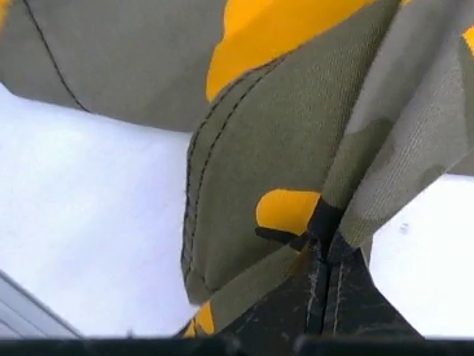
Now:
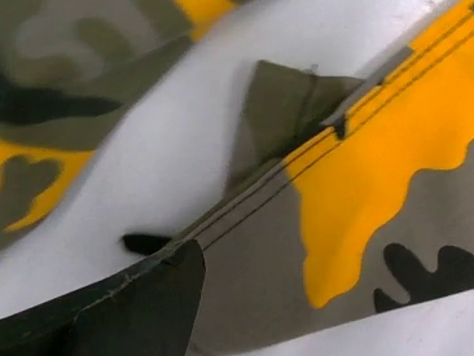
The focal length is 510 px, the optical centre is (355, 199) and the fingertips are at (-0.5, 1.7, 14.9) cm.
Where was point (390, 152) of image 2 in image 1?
out of view
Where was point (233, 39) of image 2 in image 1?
out of view
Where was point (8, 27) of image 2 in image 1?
out of view
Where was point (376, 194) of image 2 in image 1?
[316, 1]
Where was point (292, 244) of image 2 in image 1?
[211, 17]
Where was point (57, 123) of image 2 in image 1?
out of view
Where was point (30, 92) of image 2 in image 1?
out of view
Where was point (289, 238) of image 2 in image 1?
[211, 10]
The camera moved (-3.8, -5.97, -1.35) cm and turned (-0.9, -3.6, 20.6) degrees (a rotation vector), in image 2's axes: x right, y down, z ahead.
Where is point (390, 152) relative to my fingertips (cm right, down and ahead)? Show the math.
In image 1: out of view, so can't triangulate
Depth by eye ~ 20.9 cm
Right of the camera = (x - centre x) * depth / focal length = (390 - 355) * 20.9 / 510 = 1.4 cm
Down from the camera = (y - centre y) * depth / focal length = (152 - 199) * 20.9 / 510 = -1.9 cm
From the fingertips = (right, down, depth) - fingertips = (1.4, -1.9, 20.9) - (-0.5, 1.7, 14.9) = (1.9, -3.6, 6.0) cm
If I closed now, would that point be between the fingertips? no
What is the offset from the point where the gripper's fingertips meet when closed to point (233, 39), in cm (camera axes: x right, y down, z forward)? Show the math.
In image 1: out of view, so can't triangulate
Depth by eye ~ 18.5 cm
Right of the camera = (x - centre x) * depth / focal length = (233 - 355) * 18.5 / 510 = -4.4 cm
Down from the camera = (y - centre y) * depth / focal length = (39 - 199) * 18.5 / 510 = -5.8 cm
From the fingertips = (right, down, depth) - fingertips = (-4.4, -5.8, 18.5) - (-0.5, 1.7, 14.9) = (-3.9, -7.5, 3.6) cm
If I closed now, would that point be between the fingertips? no
